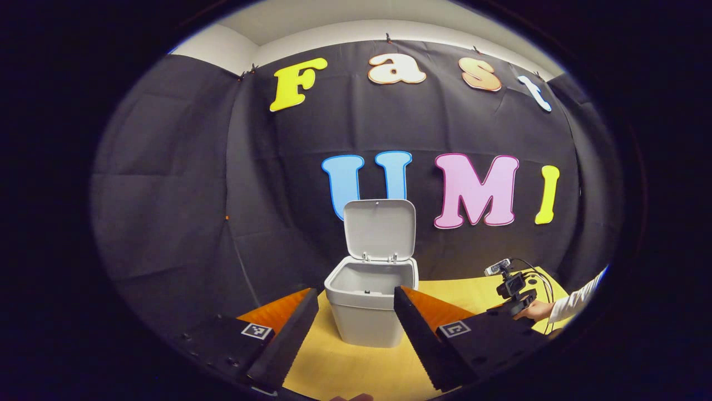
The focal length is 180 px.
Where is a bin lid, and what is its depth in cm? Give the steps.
Location: (379, 219)
Opposite edges: (345, 229), (415, 229)
Size in the image = 415 - 345 = 70 px
True size ≈ 19.4 cm
Depth = focal length · true size / size in the image = 180 · 19.4 / 70 = 49.9 cm
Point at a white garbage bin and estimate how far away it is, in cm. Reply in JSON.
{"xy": [379, 268], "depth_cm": 50.4}
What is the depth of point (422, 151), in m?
0.59
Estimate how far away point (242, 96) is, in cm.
57.1
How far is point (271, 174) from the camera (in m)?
0.71
